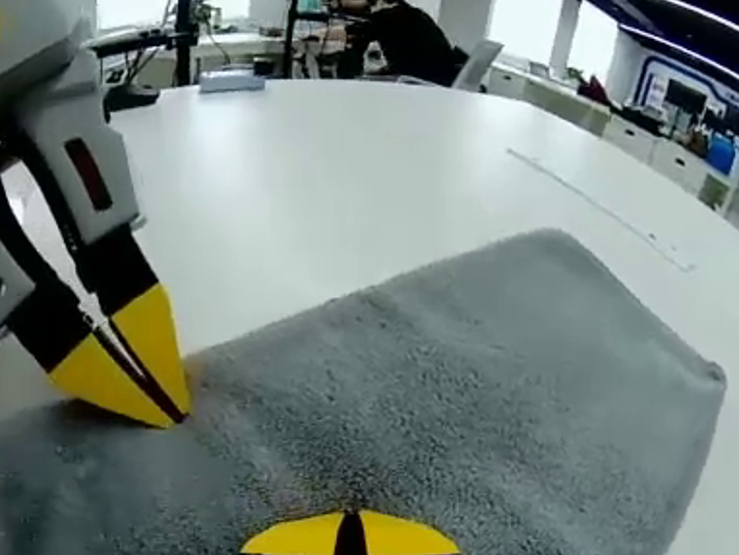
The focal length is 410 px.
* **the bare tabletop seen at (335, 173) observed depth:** 351 mm
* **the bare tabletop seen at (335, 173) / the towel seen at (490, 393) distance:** 251 mm
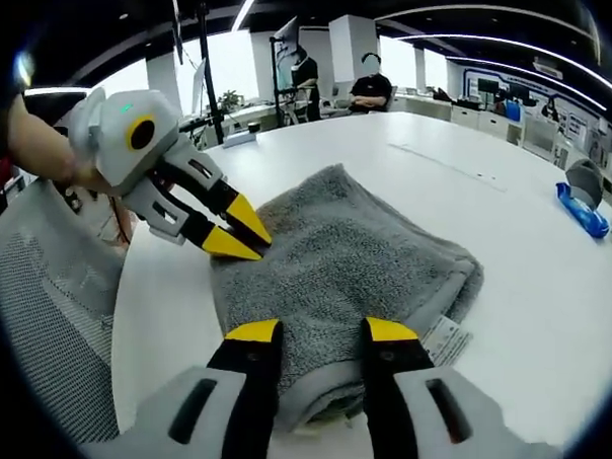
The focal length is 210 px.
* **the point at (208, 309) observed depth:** 161 mm
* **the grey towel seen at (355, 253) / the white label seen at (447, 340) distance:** 86 mm
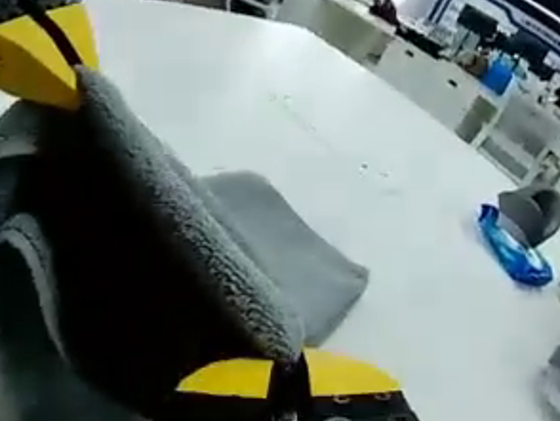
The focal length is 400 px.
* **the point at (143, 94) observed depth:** 495 mm
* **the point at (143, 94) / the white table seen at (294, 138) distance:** 224 mm
